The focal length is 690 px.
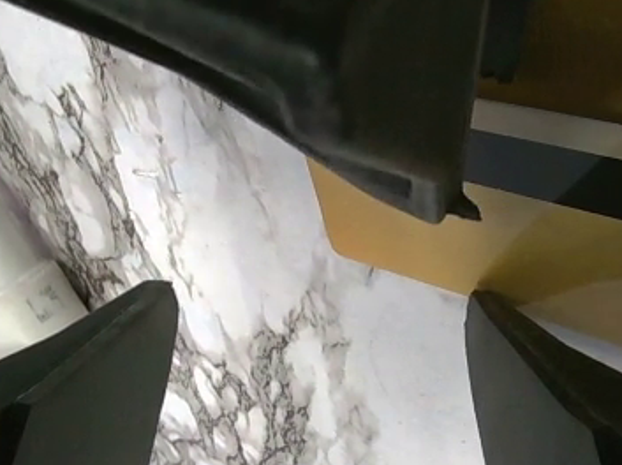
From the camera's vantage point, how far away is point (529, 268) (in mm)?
133

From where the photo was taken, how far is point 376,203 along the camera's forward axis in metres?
0.15

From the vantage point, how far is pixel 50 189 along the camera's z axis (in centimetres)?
23.7

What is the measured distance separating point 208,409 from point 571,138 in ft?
0.62

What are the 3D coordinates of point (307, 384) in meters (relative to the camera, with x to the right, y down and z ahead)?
(-0.001, 0.046, 0.210)

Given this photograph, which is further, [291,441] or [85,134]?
[291,441]

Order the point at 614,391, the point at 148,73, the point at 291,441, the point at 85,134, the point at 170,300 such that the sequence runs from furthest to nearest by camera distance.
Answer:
the point at 291,441, the point at 85,134, the point at 148,73, the point at 170,300, the point at 614,391

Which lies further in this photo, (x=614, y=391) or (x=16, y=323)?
(x=16, y=323)

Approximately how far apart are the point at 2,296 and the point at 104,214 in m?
0.05

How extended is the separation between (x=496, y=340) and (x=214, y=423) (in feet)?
0.55

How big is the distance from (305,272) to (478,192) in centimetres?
6.3

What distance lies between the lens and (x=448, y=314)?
0.518ft

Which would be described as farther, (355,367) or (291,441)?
(291,441)

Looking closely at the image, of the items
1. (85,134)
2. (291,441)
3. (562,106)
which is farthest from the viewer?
(291,441)

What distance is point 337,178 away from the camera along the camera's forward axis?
0.15 m

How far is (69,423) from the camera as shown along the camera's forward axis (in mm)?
97

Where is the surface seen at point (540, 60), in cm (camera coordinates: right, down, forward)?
(3.6, -2.7, 10.7)

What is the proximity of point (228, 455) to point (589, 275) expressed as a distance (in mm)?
187

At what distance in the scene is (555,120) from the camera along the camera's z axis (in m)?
0.11

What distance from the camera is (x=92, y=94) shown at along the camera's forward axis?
0.19m

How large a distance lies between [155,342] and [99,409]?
0.03 metres

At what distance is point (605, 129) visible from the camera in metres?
0.10

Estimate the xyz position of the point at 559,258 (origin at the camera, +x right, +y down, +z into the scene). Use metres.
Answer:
(0.046, 0.005, 0.126)
